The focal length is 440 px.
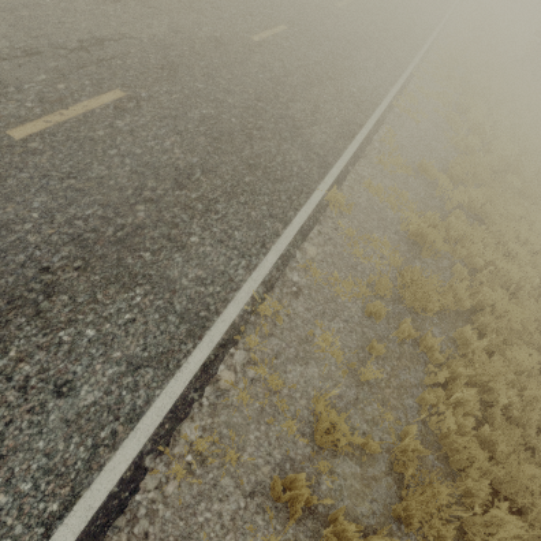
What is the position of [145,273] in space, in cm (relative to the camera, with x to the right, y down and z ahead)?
(-150, 6, 557)

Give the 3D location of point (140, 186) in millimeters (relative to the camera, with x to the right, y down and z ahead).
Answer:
(-1804, -1161, 6495)

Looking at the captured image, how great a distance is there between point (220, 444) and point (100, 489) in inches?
48.0

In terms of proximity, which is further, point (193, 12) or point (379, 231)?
point (193, 12)

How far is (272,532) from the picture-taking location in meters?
4.28

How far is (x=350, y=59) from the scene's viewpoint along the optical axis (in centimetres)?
1383

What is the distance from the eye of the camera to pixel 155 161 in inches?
274

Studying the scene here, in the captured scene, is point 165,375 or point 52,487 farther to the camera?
point 165,375

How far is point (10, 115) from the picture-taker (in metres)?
6.43

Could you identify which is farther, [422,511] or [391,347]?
[391,347]

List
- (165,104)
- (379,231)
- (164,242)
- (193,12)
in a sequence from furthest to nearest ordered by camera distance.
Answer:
(193,12), (379,231), (165,104), (164,242)

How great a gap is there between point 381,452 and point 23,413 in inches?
156

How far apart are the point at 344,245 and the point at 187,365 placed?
13.1 feet

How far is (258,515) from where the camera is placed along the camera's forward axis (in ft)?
14.3

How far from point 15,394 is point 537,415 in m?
7.02

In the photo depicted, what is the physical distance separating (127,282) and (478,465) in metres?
4.99

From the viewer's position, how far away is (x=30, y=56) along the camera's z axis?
7496mm

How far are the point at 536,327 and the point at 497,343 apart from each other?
198 cm

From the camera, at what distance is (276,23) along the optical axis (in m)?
13.0

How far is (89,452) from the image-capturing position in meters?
4.07

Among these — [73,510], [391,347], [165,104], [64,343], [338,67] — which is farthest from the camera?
[338,67]

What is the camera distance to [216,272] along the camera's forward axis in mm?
6056

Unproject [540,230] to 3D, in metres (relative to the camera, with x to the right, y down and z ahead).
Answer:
(7.23, -1.06, 11.08)
